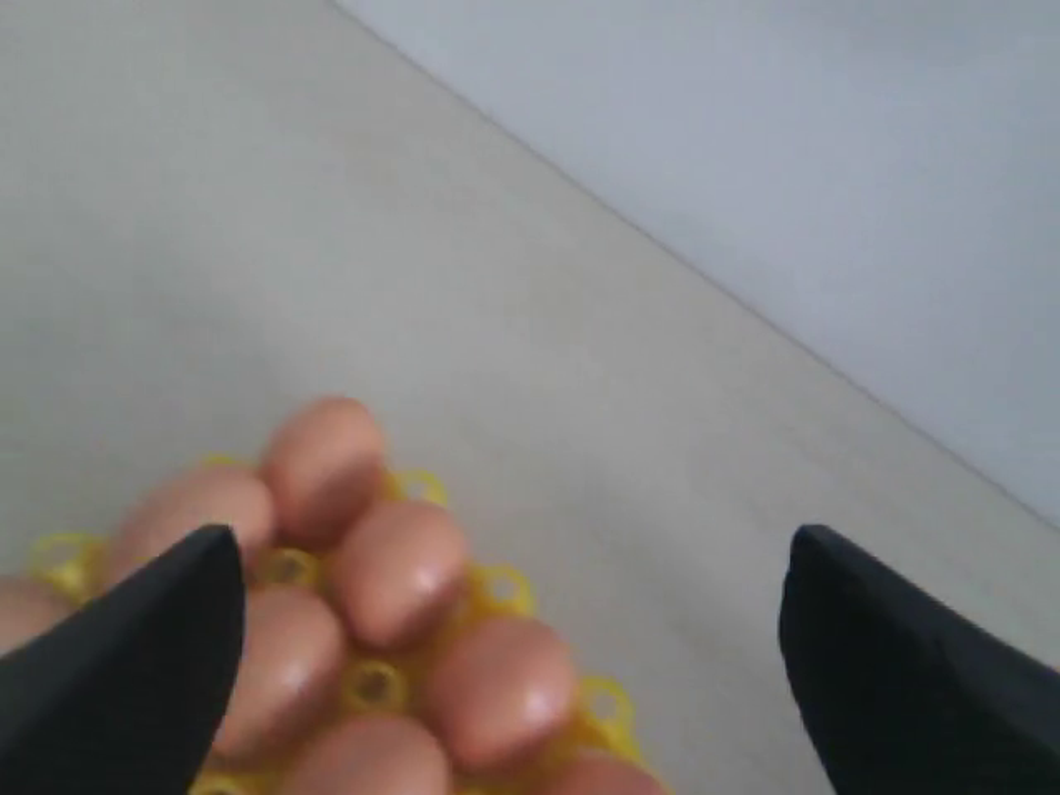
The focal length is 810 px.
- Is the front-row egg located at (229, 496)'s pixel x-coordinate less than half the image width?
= yes
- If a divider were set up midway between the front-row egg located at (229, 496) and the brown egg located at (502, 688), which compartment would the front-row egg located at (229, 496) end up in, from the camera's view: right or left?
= left
